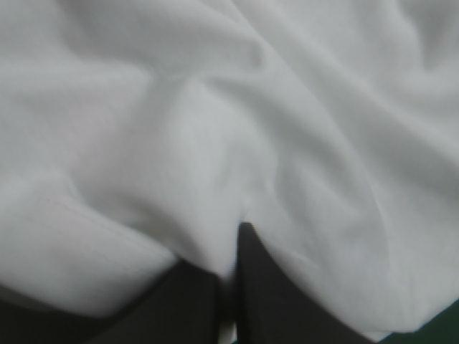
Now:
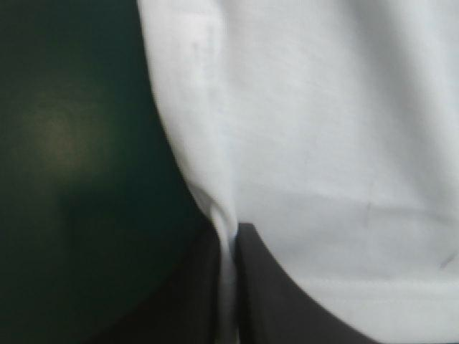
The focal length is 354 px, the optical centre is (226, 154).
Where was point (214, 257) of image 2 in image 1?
on the gripper
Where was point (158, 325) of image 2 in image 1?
on the gripper
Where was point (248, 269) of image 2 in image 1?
on the gripper
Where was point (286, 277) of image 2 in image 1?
on the gripper
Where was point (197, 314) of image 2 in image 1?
on the gripper
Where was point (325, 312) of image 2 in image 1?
on the gripper
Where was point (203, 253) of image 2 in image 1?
on the gripper
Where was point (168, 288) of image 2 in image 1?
on the gripper
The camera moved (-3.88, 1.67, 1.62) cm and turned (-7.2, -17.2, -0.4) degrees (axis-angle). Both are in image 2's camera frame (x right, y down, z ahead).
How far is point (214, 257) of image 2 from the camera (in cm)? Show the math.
Same point in image 1: it moves with the camera, so can't triangulate
Depth by eye: about 9.3 cm
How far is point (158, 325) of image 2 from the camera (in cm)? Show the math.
Same point in image 1: it moves with the camera, so can't triangulate
Depth by eye: about 6.3 cm
